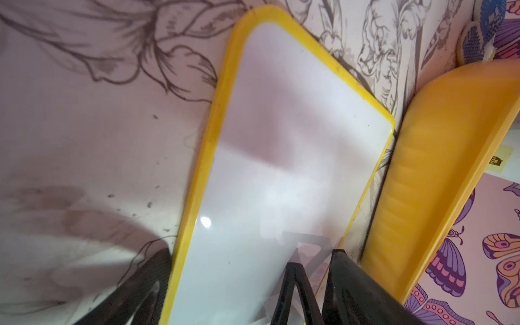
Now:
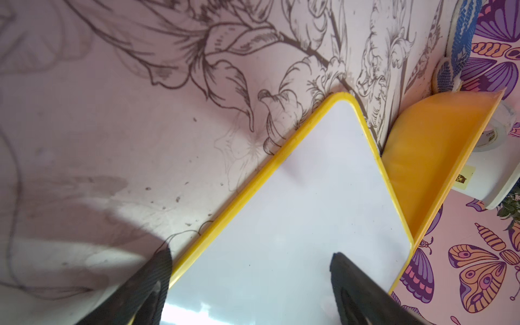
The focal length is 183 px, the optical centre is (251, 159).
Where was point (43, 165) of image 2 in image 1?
out of view
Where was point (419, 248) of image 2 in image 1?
[447, 238]
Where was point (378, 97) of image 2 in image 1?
[387, 75]
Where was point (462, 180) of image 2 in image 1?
[498, 163]
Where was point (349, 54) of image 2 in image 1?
[345, 26]
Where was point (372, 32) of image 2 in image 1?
[373, 0]
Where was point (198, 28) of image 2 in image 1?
[142, 9]
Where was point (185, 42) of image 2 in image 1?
[128, 28]
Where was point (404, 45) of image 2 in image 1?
[417, 10]
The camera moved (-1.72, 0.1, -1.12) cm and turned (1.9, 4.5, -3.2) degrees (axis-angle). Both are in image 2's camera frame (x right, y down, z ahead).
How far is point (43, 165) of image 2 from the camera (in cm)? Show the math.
Match in image 1: out of view, so can't triangulate
Depth ≈ 5.6 cm
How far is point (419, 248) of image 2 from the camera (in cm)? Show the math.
Match in image 1: (447, 238)
Lens distortion: small, but non-square pixels can throw off triangulation
Depth ≈ 61.8 cm
